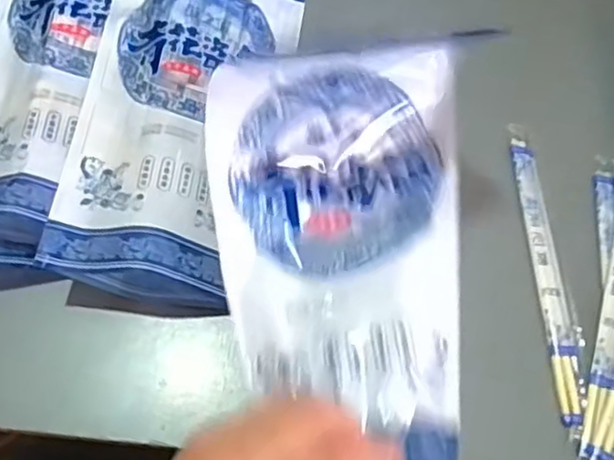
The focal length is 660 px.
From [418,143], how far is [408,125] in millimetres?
13

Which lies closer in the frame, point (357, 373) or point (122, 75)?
point (357, 373)

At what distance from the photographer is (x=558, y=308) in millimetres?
422

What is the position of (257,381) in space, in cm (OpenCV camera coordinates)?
(-2.5, 7.6, 33.2)

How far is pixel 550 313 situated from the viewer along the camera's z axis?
16.56 inches

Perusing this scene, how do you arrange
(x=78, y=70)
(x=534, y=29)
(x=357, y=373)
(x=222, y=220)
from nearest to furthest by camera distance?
(x=357, y=373) → (x=222, y=220) → (x=78, y=70) → (x=534, y=29)

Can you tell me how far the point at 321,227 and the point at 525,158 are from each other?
175 millimetres

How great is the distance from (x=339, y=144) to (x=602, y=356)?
0.20 meters

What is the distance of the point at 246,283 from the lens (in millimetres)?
356

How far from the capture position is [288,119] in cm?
37.8

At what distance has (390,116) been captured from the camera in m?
0.39

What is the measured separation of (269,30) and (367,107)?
0.14 m

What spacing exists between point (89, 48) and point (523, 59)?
349 mm

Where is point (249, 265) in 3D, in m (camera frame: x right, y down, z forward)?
(-0.032, 0.019, 0.359)

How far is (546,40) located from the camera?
1.815 feet

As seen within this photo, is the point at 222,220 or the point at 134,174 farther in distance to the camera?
the point at 134,174

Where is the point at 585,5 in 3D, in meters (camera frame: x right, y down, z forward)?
(0.225, -0.182, 0.544)

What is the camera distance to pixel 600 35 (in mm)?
535

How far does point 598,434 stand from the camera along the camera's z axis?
1.263ft

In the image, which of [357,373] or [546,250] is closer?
[357,373]

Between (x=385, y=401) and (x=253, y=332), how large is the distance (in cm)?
7.6

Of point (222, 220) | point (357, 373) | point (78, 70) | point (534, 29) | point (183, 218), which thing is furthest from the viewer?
point (534, 29)

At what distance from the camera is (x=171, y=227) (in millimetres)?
393
